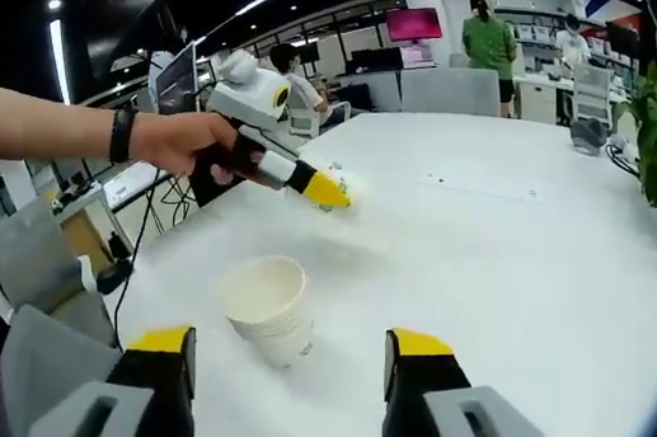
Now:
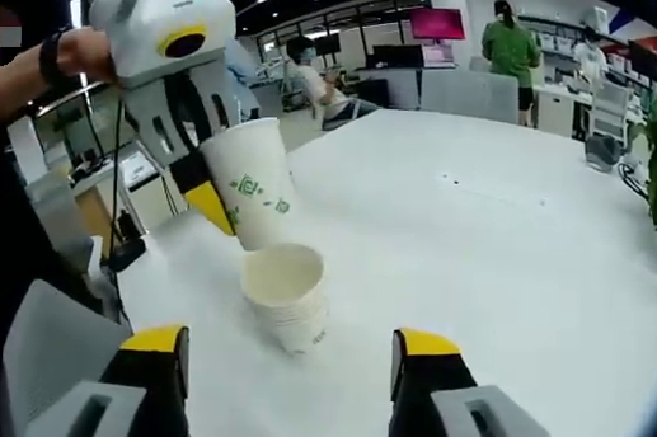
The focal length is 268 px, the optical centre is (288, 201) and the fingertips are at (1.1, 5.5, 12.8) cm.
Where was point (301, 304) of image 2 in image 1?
[283, 318]
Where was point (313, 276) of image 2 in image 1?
[293, 290]
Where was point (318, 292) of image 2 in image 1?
[301, 305]
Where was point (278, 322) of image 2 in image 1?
[261, 337]
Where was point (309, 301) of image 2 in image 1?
[291, 315]
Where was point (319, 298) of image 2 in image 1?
[303, 310]
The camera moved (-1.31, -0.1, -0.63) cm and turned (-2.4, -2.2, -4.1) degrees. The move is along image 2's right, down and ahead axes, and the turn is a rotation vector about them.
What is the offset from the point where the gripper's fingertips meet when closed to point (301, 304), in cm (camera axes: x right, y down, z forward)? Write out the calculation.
Same point in image 1: (283, 318)
Lens distortion: too large to triangulate
Depth by eye ≈ 19.2 cm
Right of the camera ≈ 1.0 cm
Down from the camera ≈ 7.7 cm
Offset = (right, down, depth) - fingertips = (1.0, 7.7, 19.2) - (1.1, 5.5, 12.8) = (-0.1, 2.2, 6.4) cm
Between the fingers? no
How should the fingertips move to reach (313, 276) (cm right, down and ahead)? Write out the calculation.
Same point in image 1: (293, 290)
Lens distortion: small
Without the rotation = (293, 290) rotated by (2.4, 2.2, 4.1) degrees = (297, 278)
Parallax in x = 297 - 313 = -16 px
Pixels from centre = 297 - 288 = 9 px
Depth = (focal length · move right - pixels from centre · move ahead) / parallax = (268 · (-1.31) - 9 · (-0.63)) / (-16) = (-351.08 - (-5.67)) / (-16) = -345.41 / (-16) = 21.6 cm
Right of the camera ≈ 2.1 cm
Down from the camera ≈ 6.2 cm
Offset = (right, down, depth) - fingertips = (2.1, 6.2, 21.6) - (1.1, 5.5, 12.8) = (1.0, 0.7, 8.8) cm
Between the fingers? no
